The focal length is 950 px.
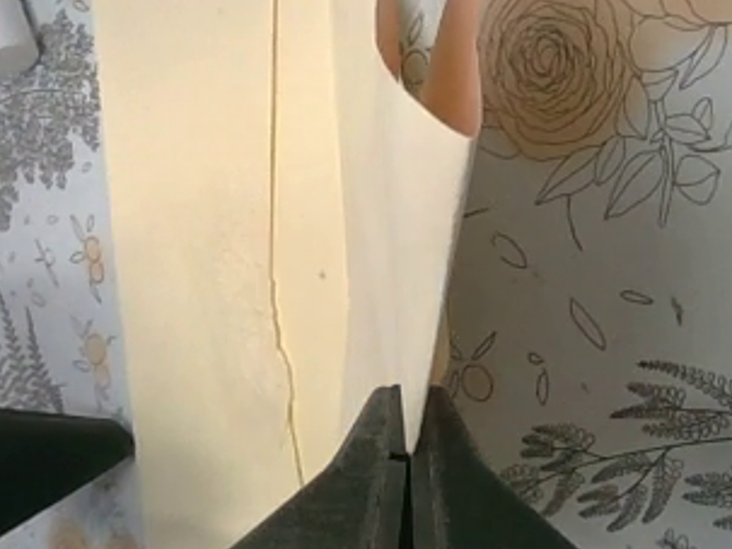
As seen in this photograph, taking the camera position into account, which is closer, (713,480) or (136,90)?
(713,480)

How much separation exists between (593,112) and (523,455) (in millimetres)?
80

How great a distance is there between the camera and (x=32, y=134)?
1.167 feet

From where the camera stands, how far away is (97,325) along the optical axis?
34.2 centimetres

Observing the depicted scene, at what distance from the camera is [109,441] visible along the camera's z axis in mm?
331

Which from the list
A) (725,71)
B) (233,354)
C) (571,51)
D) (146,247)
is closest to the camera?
(725,71)

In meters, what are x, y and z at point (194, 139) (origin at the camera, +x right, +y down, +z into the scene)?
(-0.051, -0.040, 0.288)

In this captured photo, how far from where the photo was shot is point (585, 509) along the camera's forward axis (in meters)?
0.208

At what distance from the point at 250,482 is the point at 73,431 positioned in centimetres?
7.4

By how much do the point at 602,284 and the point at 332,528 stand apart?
0.121m

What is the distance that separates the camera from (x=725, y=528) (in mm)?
185

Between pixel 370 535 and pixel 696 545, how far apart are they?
0.411 feet

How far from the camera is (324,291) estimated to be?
0.836 feet

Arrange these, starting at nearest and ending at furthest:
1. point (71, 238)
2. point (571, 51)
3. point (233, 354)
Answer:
point (571, 51), point (233, 354), point (71, 238)

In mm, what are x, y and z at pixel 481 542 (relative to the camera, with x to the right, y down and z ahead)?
(11, 25, 88)

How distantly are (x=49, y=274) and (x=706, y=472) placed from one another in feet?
0.850

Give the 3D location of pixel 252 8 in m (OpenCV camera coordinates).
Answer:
(-0.031, -0.072, 0.262)

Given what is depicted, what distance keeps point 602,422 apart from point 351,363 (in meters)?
0.070

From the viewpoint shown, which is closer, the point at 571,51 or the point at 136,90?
the point at 571,51

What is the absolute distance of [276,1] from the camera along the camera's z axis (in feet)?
0.835

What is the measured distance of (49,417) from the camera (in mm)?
329

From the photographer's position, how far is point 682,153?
0.595 feet
